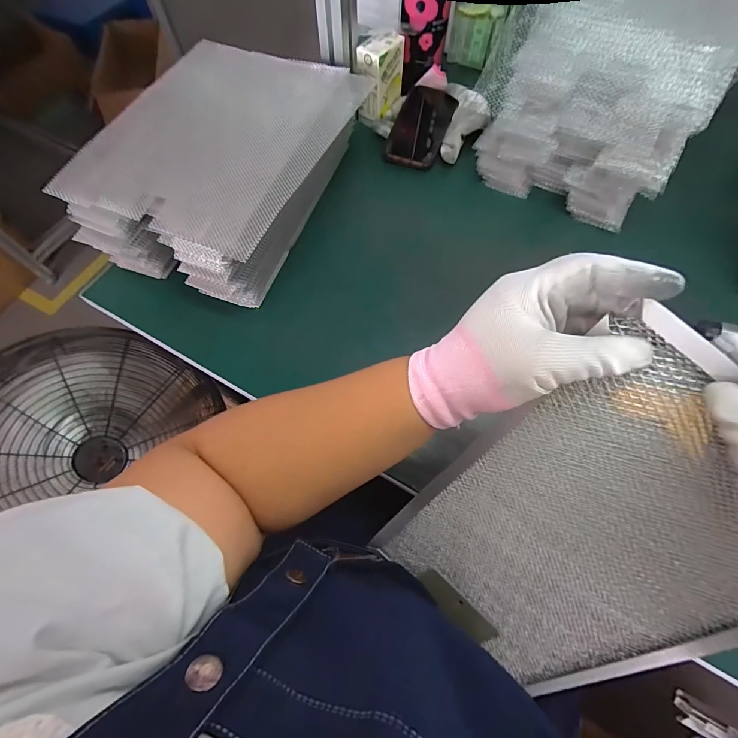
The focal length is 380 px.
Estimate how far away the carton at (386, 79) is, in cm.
59.0
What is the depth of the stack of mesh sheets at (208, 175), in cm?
52.0
